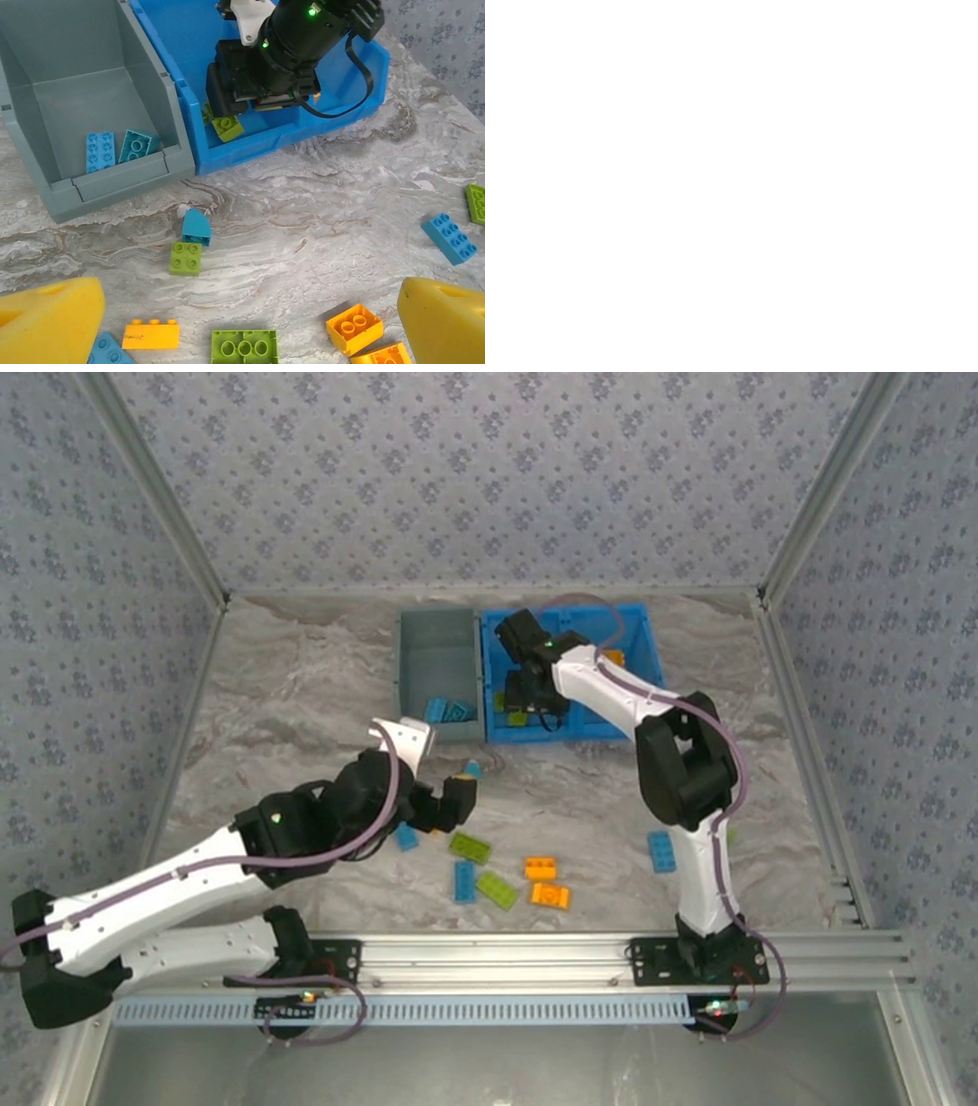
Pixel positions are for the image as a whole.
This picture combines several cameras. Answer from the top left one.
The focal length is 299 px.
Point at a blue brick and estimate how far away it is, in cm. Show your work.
Location: (449, 237)
Edges: (438, 247), (459, 230)
Span in pixels = √((459 - 438)² + (247 - 230)²) = 27 px
True span ≈ 3.7 cm
Depth = focal length · true span / span in pixels = 299 · 3.7 / 27 = 41.0 cm
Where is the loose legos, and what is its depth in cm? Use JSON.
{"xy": [244, 349], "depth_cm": 28.1}
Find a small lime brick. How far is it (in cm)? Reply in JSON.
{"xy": [185, 258], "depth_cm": 31.3}
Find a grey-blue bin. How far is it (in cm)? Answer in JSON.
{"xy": [77, 99], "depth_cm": 41.1}
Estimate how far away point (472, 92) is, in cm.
63.2
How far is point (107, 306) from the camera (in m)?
0.29
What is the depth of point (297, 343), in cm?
30.9
